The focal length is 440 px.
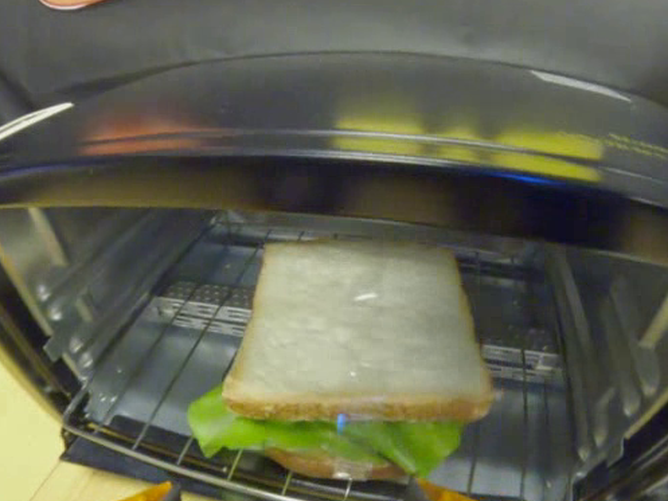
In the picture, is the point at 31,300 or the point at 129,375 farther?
the point at 129,375

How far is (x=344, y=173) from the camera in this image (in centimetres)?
9.5

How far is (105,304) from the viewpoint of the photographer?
0.226 metres

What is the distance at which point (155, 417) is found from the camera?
0.208 meters

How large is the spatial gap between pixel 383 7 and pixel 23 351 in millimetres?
503

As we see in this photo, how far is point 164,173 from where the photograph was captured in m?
0.106

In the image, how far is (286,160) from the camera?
97 mm

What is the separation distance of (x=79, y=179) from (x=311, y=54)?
1.394 ft

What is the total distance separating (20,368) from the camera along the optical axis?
17.5cm

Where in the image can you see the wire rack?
[127, 370]

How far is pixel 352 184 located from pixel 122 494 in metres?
0.244

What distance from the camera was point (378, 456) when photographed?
0.176 meters

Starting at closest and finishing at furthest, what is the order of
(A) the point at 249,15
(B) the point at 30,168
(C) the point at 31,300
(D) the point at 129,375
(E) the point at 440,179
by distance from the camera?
(E) the point at 440,179 → (B) the point at 30,168 → (C) the point at 31,300 → (D) the point at 129,375 → (A) the point at 249,15

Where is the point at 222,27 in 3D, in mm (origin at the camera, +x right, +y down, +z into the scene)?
(-120, -309, 439)

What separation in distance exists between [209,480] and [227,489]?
0.012 meters

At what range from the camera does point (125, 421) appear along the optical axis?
20.4 cm

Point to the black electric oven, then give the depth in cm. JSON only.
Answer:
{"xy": [367, 171], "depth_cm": 9.4}

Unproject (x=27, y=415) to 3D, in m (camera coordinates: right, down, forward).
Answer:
(-0.239, 0.136, 0.250)

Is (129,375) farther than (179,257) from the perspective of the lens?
No
